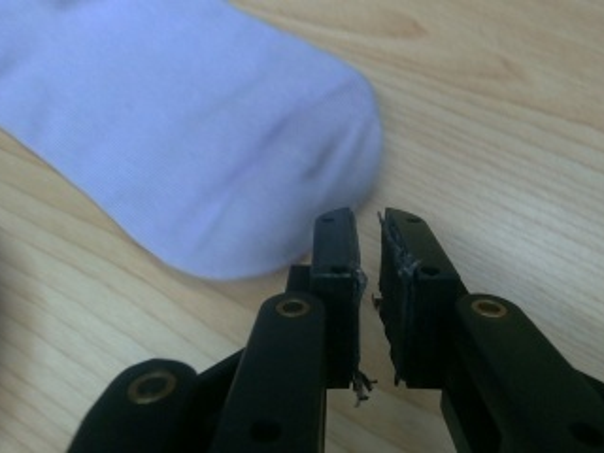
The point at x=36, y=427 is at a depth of 122 mm.
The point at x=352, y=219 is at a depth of 98 mm.
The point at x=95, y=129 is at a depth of 142 mm.
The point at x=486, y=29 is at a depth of 141 mm.
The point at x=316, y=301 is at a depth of 74 mm.
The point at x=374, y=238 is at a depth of 125 mm.
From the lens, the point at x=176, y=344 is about 124 mm away.
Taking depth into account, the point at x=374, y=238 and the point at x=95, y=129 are 101 mm apart.
